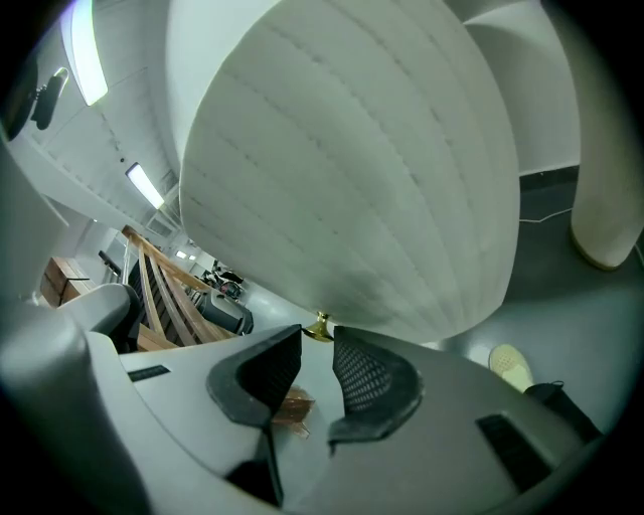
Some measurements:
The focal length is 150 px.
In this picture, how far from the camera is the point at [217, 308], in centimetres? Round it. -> 141
